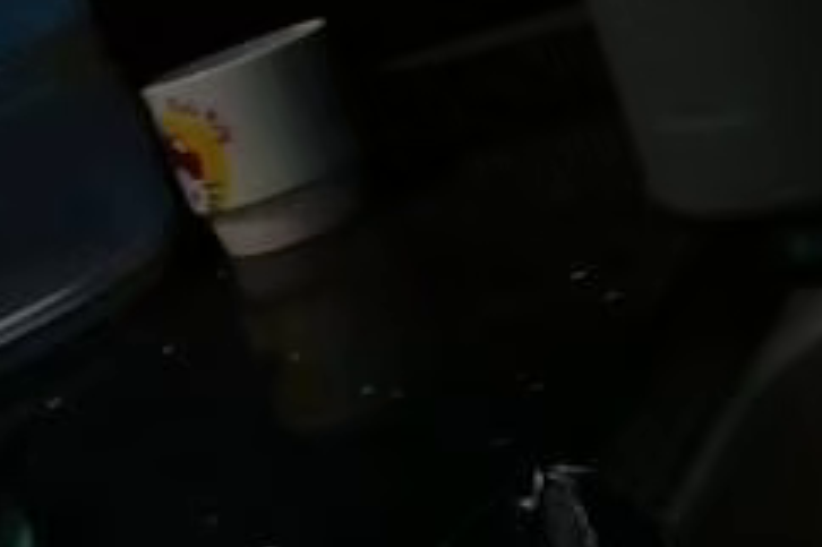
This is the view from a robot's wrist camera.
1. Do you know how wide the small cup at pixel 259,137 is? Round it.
8 cm
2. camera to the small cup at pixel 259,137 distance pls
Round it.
57 cm
